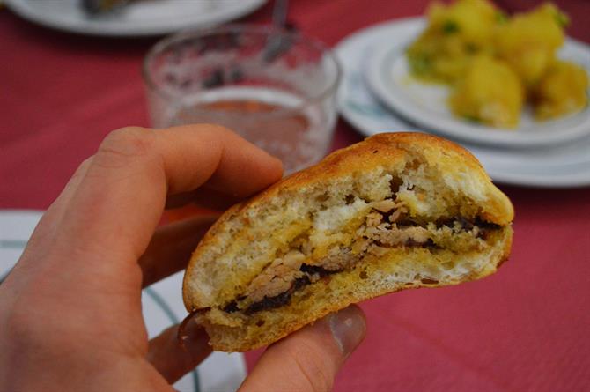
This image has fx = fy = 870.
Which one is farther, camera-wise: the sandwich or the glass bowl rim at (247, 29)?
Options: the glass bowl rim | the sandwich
the glass bowl rim
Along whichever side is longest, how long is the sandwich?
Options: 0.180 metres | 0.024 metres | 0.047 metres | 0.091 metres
0.091 metres
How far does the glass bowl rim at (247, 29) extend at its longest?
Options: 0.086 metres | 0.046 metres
0.086 metres
